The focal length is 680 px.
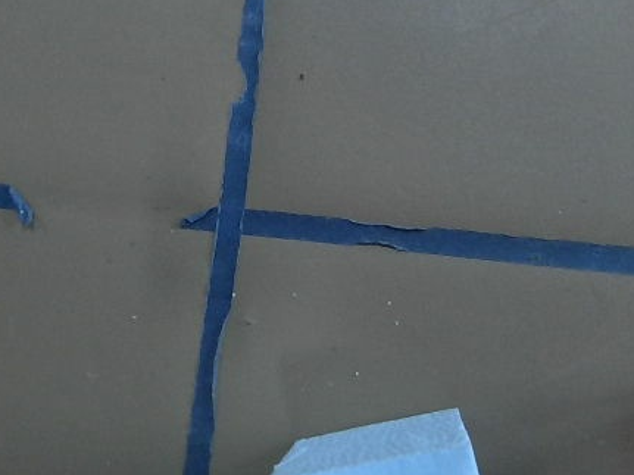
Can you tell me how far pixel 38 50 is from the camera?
27.4 centimetres

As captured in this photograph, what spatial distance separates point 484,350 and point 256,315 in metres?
0.08

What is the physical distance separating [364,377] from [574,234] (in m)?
0.09

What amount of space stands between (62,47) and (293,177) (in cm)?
10.8

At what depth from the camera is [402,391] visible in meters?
0.25

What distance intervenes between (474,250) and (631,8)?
106 mm

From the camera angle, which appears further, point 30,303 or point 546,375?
point 30,303

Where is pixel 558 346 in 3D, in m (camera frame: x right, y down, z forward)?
(0.085, 0.039, 0.240)

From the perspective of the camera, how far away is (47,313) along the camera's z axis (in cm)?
26.7

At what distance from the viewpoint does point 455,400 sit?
0.24 metres

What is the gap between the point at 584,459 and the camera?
237 mm

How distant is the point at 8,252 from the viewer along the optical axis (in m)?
0.27

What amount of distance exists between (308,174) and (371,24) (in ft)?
0.20

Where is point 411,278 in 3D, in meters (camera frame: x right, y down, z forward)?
(0.034, 0.015, 0.248)

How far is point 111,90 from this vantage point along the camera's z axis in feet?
0.88

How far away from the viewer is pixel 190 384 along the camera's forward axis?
10.13 inches

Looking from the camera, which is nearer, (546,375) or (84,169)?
(546,375)

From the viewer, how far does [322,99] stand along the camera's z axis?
10.11 inches

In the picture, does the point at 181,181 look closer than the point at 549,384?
No

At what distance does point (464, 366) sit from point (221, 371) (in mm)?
89

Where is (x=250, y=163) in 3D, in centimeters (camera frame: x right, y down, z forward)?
(-2.5, -2.8, 25.9)
